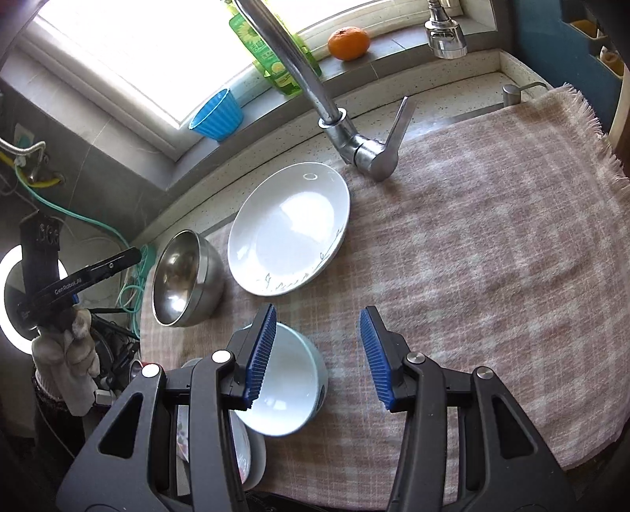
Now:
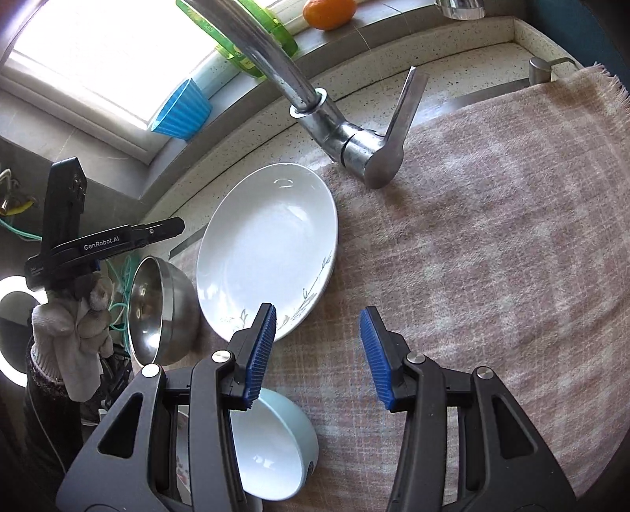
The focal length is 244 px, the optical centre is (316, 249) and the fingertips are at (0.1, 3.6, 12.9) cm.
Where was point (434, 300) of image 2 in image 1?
[420, 258]
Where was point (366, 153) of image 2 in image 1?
[371, 155]
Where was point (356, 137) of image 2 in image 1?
[365, 144]
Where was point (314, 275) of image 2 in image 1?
[330, 242]
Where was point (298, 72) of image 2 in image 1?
[326, 92]
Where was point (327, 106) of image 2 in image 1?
[345, 122]
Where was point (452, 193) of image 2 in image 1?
[433, 185]
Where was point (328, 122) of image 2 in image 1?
[345, 133]
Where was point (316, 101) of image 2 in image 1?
[338, 117]
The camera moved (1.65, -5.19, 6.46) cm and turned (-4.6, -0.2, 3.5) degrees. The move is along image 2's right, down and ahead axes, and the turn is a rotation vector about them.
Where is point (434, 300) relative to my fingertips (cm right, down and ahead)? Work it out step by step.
In image 1: (420, 258)
Lens distortion: too large to triangulate
Depth ~ 15.6 cm
Right of the camera ~ 8.5 cm
Down from the camera ~ 3.6 cm
From the fingertips = (right, down, depth) - fingertips = (8.5, 3.6, 15.6) - (0.1, 3.6, 12.9) = (8.4, 0.0, 2.7) cm
Between the fingers? no
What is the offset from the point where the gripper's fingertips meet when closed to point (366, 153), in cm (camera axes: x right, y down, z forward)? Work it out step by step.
In image 1: (371, 155)
Lens distortion: too large to triangulate
Depth ~ 16.4 cm
Right of the camera ~ 3.7 cm
Down from the camera ~ -6.9 cm
From the fingertips = (right, down, depth) - fingertips = (3.7, -6.9, 16.4) - (0.1, 3.6, 12.9) = (3.6, -10.5, 3.5) cm
Between the fingers? no
